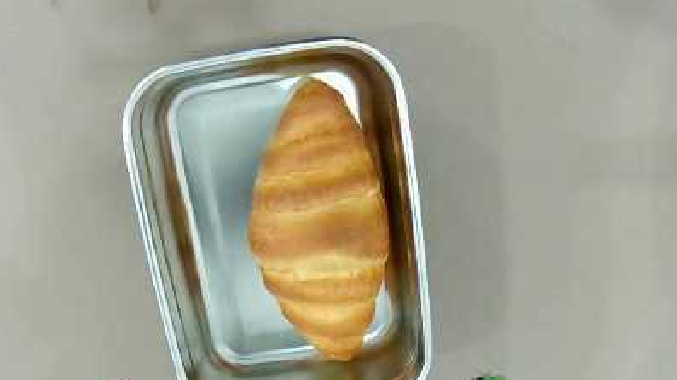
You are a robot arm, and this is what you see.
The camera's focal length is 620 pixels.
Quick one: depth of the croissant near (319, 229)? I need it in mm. 289mm, roughly.
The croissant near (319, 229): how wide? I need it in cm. Around 6.5cm, I'd say.
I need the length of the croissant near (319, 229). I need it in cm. Looks like 13.8cm.
